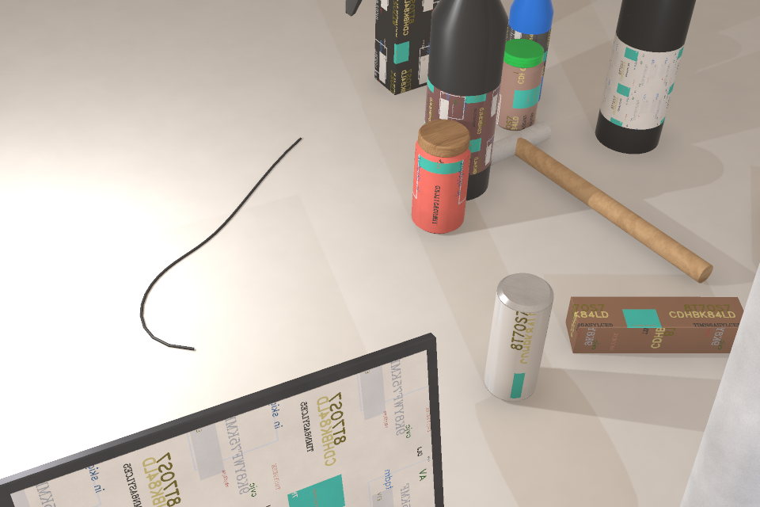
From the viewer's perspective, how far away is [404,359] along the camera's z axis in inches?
28.25

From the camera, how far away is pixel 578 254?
3.663 feet

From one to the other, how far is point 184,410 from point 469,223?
426 mm

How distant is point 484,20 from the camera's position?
1.03 metres

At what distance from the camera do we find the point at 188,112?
133.0cm

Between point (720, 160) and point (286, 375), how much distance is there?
684 mm

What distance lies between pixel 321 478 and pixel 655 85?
0.73 meters

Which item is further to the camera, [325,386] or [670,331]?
[670,331]

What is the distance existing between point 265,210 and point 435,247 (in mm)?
218

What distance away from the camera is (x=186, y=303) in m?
1.04

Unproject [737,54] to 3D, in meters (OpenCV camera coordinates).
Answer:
(0.570, -0.317, 1.492)

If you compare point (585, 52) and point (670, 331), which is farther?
point (585, 52)

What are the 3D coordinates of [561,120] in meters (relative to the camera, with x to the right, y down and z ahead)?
(0.259, -0.190, 1.337)

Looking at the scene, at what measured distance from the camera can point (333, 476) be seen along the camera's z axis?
73.9 centimetres

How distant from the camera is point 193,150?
1.26 m

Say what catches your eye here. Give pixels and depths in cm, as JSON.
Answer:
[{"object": "can", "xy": [518, 336], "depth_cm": 87.7}, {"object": "jar", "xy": [520, 84], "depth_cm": 125.7}]

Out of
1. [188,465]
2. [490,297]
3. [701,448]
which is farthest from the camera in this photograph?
[490,297]

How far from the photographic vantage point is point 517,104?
1278 millimetres
